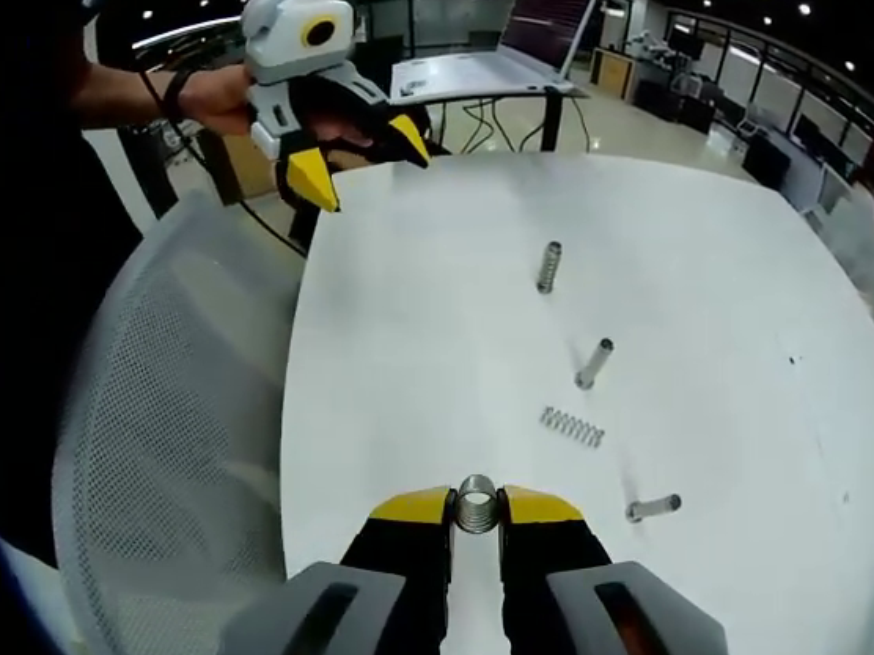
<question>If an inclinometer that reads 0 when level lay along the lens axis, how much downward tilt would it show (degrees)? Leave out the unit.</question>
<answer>54</answer>
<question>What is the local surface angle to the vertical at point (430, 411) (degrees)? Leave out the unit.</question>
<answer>90</answer>
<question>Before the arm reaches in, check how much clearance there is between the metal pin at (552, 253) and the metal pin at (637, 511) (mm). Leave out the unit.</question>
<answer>210</answer>
